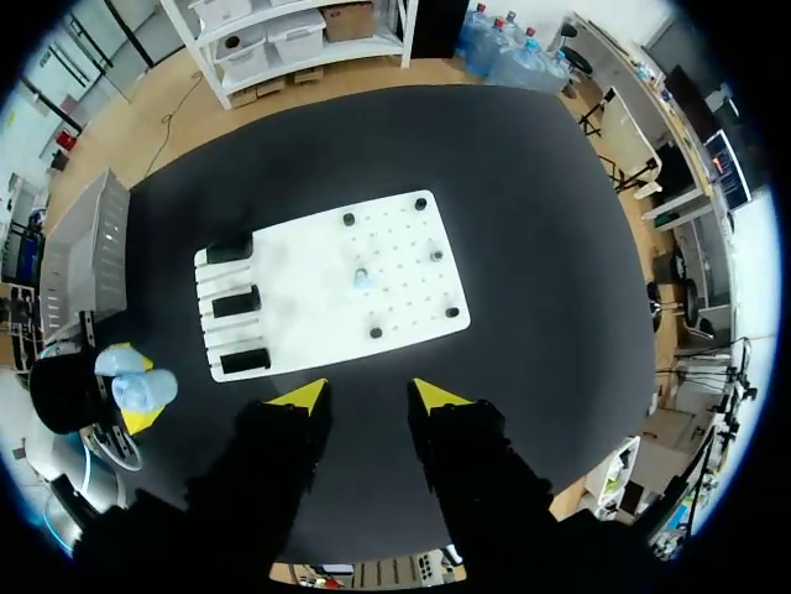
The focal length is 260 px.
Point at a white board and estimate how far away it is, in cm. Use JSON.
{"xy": [336, 281], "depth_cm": 26.4}
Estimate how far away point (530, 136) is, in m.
0.307
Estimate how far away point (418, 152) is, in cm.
29.3
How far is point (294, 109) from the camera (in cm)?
30.1
